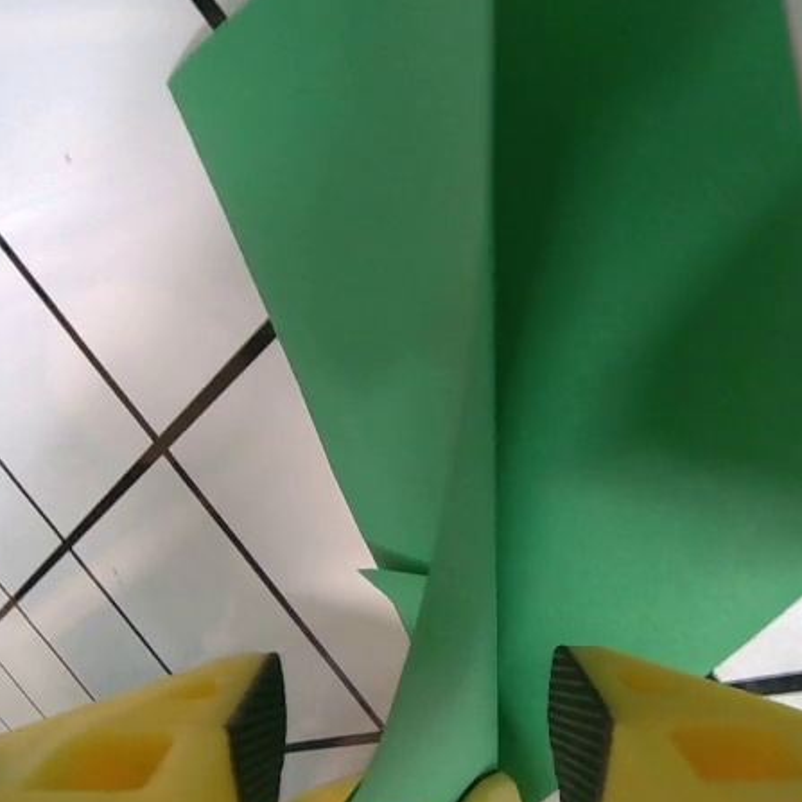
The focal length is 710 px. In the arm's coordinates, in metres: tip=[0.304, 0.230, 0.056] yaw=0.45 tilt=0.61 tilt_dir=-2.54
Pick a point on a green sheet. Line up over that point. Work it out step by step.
Green sheet: at (528, 232)
Where the gripper would land: (552, 516)
Error right in the image ~ -0.008 m
Error up in the image ~ 0.047 m
Image right, in the arm's axes = (cos(yaw), sin(yaw)) = (cos(0.45), sin(0.45)) = (0.900, 0.435)
Image up, in the arm's axes = (-sin(yaw), cos(yaw)) = (-0.435, 0.900)
Move = error right * image right + error up * image up = -0.008 * (0.900, 0.435) + 0.047 * (-0.435, 0.900) = (-0.028, 0.039) m
Goal = tip + move = (0.304, 0.230) + (-0.028, 0.039) = (0.276, 0.269) m
Length of the move = sqrt((-0.028)**2 + 0.039**2) = 0.048 m
Lined up to begin with (within 0.02 m)? 0.048 >= 0.02, so no
